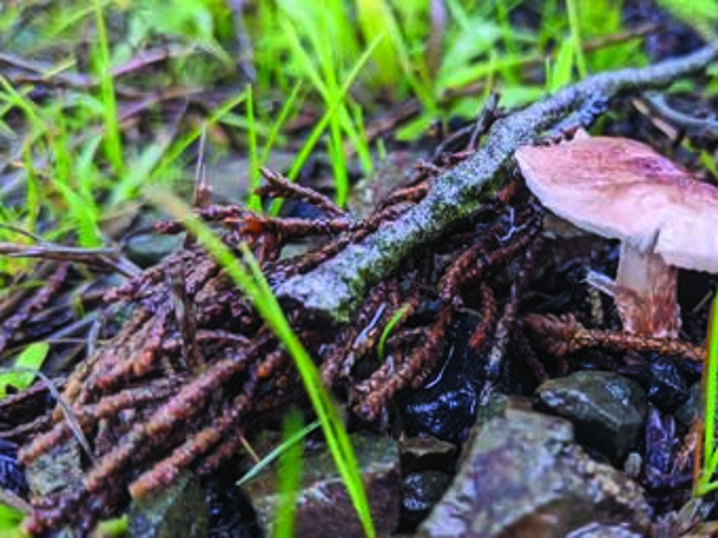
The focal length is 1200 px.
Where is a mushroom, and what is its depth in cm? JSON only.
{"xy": [657, 222], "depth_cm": 23.9}
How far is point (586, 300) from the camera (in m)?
0.284
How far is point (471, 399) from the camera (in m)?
0.251
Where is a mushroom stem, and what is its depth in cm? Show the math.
Position in the image: (647, 292)
Edges: (628, 241), (659, 336)
Apparent size = √((659 − 628)² + (336 − 241)²) = 100 px
Actual size ≈ 2.2 cm
Distance from the camera = focal length × actual size ÷ apparent size = 1200 × 2.2 ÷ 100 = 26.4 cm
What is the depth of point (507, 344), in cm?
25.7
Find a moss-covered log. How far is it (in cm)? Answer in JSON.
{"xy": [471, 186], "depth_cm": 26.6}
